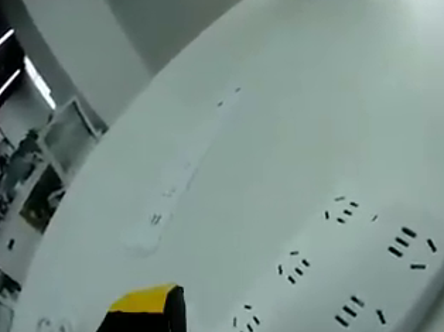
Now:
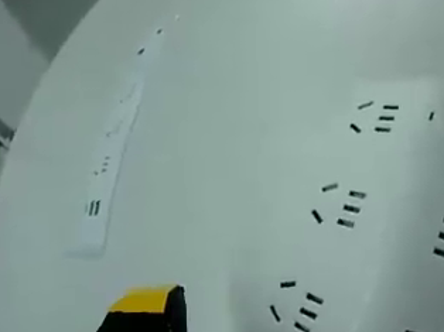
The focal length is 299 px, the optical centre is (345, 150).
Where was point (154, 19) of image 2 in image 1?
[238, 74]
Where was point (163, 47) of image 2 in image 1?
[237, 104]
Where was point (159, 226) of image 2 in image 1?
[196, 247]
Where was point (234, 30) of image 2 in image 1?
[290, 104]
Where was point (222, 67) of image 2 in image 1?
[273, 136]
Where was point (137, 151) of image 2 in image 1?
[197, 188]
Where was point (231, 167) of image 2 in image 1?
[254, 219]
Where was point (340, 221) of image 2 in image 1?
[289, 277]
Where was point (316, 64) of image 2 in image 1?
[336, 150]
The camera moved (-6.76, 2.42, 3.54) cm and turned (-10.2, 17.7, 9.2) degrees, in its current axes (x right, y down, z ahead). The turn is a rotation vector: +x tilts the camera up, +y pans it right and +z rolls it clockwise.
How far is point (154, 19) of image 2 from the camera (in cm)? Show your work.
In image 1: (238, 74)
Lens distortion: too large to triangulate
Depth: about 33.7 cm
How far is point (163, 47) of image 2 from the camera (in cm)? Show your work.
In image 1: (237, 104)
Lens distortion: too large to triangulate
Depth: about 28.1 cm
